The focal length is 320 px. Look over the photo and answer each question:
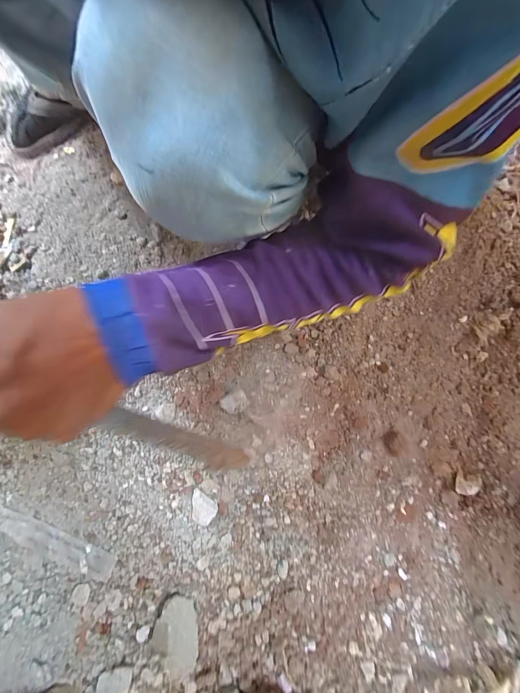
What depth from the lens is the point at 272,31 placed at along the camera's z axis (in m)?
0.14

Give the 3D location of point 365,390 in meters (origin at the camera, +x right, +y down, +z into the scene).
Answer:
(0.168, 0.070, 0.518)

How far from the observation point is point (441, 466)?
57.3cm

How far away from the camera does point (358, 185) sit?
0.648ft

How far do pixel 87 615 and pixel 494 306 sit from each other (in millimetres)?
770

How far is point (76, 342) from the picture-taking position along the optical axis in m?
0.19

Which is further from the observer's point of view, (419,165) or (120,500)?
(120,500)

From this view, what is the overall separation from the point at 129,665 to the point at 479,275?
30.22 inches

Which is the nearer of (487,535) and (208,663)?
(208,663)

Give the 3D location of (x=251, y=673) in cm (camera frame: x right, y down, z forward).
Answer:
(-1.2, 45.3, 44.8)

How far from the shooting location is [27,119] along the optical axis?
60.7cm

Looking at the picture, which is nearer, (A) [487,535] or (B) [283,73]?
(B) [283,73]

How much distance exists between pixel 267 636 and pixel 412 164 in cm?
58.4

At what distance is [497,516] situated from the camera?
0.60 meters

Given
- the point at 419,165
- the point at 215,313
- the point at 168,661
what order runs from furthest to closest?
the point at 168,661 > the point at 215,313 > the point at 419,165

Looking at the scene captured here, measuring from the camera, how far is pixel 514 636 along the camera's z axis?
1.524ft

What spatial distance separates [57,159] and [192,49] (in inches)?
24.89

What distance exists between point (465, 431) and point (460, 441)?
0.02m

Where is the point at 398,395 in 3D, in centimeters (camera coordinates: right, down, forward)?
(23.4, 8.3, 54.5)

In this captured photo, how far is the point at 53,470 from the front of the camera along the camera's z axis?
50.0 cm

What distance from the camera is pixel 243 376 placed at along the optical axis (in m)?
0.53

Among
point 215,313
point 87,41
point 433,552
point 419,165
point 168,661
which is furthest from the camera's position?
point 433,552

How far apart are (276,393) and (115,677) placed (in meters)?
0.45
